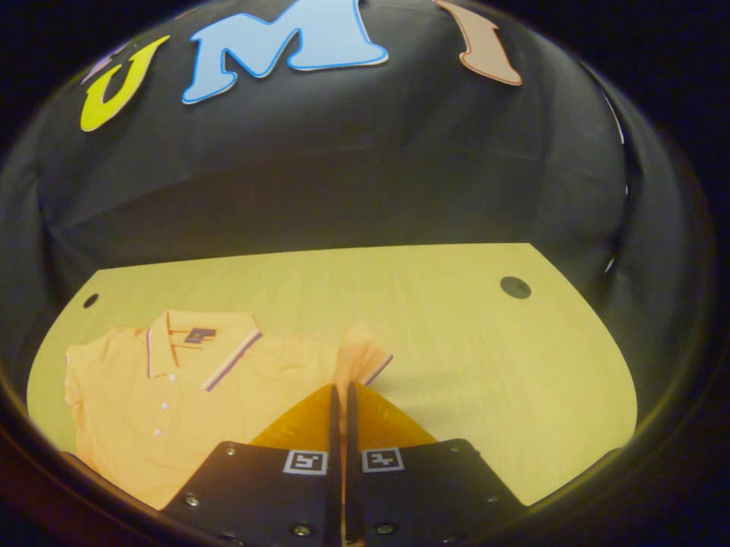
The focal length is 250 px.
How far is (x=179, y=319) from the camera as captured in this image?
0.825 ft

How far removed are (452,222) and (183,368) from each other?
1.562 ft

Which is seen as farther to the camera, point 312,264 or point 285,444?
point 312,264

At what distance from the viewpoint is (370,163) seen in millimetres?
343

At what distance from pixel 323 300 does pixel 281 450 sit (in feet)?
0.802

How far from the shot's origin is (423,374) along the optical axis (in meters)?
0.218

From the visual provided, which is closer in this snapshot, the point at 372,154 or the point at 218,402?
the point at 218,402

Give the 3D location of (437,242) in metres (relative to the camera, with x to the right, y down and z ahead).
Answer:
(0.135, -0.065, 0.435)

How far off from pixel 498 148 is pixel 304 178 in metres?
0.345

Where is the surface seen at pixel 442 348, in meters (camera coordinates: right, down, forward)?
(0.085, 0.090, 0.243)

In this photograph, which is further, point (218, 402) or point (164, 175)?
point (164, 175)

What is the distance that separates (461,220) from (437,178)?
101 millimetres

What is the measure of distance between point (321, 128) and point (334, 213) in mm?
161

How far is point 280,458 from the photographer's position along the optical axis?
0.189ft

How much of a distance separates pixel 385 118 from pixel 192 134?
32.0cm

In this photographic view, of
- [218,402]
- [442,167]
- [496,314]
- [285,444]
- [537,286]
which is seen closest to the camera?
[285,444]

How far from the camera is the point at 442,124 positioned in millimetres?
309

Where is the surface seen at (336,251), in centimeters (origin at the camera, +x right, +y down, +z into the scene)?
(-4.6, -4.2, 39.7)

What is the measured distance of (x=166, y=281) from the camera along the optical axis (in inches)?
12.98

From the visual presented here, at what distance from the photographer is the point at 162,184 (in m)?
0.302

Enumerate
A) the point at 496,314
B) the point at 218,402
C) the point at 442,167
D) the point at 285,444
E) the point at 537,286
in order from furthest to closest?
1. the point at 442,167
2. the point at 537,286
3. the point at 496,314
4. the point at 218,402
5. the point at 285,444

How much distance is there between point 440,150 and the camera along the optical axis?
337 millimetres

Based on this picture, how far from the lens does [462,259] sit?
375 millimetres
